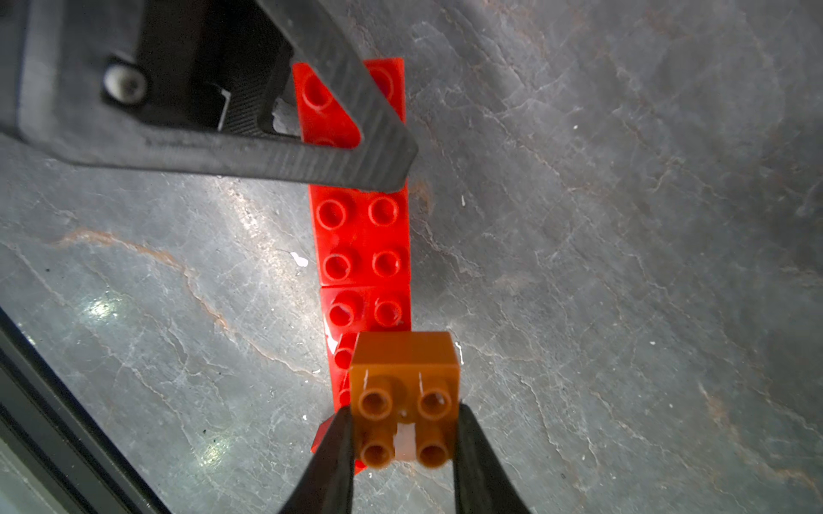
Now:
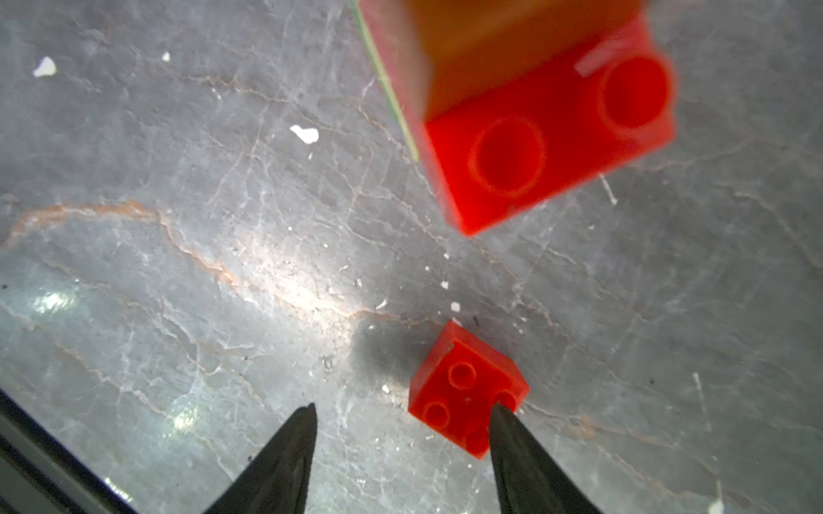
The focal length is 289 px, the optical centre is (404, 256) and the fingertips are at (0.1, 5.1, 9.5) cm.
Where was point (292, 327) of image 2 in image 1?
[256, 365]
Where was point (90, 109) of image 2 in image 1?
[152, 184]
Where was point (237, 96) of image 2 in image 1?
[261, 219]
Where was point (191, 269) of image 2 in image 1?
[198, 309]
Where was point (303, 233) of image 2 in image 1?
[280, 315]
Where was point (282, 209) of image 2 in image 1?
[270, 296]
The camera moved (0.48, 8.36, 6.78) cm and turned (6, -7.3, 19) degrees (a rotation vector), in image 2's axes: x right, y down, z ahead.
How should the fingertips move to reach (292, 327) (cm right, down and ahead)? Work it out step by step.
Same point in image 1: (256, 365)
Lens distortion: small
Without the rotation = (256, 365) rotated by (-6, 7.3, -19) degrees = (340, 432)
Parallax in y = 432 − 327 = 105 px
Pixels from centre = 432 − 256 = 176 px
Depth = (focal length × move down − pixels from centre × move ahead) / parallax = (289 × 8.36 − 176 × 6.78) / 105 = (2416.04 − 1193.28) / 105 = 1222.76 / 105 = 11.6 cm
Right of the camera ≈ -4.5 cm
Down from the camera ≈ 2.7 cm
From the fingertips = (right, down, depth) − fingertips = (-4.5, 2.7, 11.6) − (0.1, 5.1, 9.5) = (-4.6, -2.4, 2.1) cm
Would closing now pinch that exact spot? no
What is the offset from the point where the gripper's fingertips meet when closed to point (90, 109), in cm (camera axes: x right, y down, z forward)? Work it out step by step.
Same point in image 1: (152, 184)
Lens distortion: small
Without the rotation = (152, 184) rotated by (-6, 7.3, -19) degrees = (208, 291)
Parallax in y = 291 − 109 = 182 px
Pixels from centre = 291 − 256 = 35 px
Depth = (focal length × move down − pixels from centre × move ahead) / parallax = (289 × 8.36 − 35 × 6.78) / 182 = (2416.04 − 237.3) / 182 = 2178.74 / 182 = 12.0 cm
Right of the camera ≈ -13.1 cm
Down from the camera ≈ -5.7 cm
From the fingertips = (right, down, depth) − fingertips = (-13.1, -5.7, 12.0) − (0.1, 5.1, 9.5) = (-13.2, -10.8, 2.5) cm
Would closing now pinch that exact spot? no
